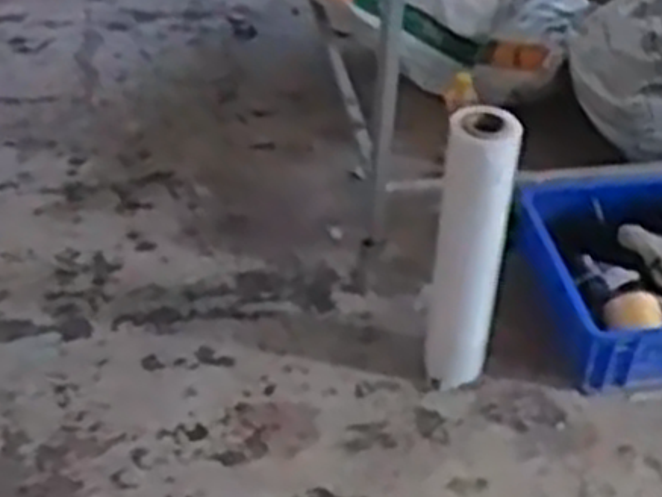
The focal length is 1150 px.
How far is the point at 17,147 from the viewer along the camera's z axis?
8.752 feet

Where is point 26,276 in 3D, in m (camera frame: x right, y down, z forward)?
(-0.569, 0.052, 2.201)

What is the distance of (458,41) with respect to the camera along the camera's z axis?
2.72 meters

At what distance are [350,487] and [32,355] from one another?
2.085 ft

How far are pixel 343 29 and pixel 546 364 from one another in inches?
47.61

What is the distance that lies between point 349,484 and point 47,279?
0.73 m

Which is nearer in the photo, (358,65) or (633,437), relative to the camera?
(633,437)

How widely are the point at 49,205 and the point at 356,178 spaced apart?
66.2cm

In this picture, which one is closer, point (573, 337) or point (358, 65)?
point (573, 337)

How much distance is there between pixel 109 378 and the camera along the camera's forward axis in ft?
6.61

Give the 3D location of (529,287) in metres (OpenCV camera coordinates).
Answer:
(0.372, 0.072, 2.142)

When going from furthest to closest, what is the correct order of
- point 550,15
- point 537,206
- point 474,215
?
1. point 550,15
2. point 537,206
3. point 474,215

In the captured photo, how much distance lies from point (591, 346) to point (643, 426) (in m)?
0.16

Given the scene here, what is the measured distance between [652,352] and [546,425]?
0.23m

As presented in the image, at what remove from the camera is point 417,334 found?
210.3cm

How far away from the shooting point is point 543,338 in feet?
6.66

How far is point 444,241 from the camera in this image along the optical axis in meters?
1.88

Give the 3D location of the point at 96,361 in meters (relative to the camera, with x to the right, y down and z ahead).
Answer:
(-0.413, 0.199, 2.062)

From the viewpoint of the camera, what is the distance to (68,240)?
7.641 feet

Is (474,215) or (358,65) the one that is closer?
(474,215)

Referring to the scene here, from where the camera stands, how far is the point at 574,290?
2035 mm

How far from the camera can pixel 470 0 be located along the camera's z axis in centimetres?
269.2

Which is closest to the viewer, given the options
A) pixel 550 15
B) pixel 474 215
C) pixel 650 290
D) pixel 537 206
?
pixel 474 215
